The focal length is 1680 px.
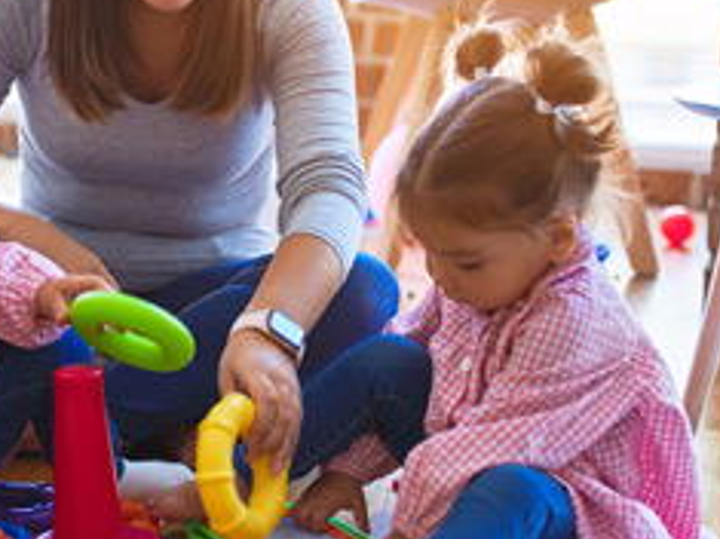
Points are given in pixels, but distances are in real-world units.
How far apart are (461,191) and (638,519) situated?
33 centimetres

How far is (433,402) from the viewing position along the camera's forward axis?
1.61 m

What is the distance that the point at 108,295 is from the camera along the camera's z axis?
1.43 metres

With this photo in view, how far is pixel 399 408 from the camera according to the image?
65.6 inches

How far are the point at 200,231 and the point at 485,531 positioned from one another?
639 mm

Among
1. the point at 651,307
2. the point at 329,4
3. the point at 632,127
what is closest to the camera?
the point at 329,4

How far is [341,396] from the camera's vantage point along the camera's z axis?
5.49ft

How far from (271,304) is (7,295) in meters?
0.25

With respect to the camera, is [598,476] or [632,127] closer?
[598,476]

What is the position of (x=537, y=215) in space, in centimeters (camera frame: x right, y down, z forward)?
(16, -5, 152)

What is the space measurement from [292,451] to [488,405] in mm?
185

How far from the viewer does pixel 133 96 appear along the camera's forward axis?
6.04ft

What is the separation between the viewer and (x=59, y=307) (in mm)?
1534

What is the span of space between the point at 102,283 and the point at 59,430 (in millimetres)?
163

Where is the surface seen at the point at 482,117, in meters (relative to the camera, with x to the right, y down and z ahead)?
(0.11, -0.13, 1.52)

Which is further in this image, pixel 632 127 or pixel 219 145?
pixel 632 127

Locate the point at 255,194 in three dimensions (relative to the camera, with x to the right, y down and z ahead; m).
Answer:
(-0.12, -0.09, 1.98)

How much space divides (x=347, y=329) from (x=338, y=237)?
0.69 feet

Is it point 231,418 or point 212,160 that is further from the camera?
point 212,160

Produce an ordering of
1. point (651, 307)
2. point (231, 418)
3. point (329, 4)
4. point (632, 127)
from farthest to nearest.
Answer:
1. point (632, 127)
2. point (651, 307)
3. point (329, 4)
4. point (231, 418)

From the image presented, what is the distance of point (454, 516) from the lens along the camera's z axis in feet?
4.74

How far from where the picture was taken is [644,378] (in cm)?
155

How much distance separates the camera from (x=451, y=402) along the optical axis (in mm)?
1581
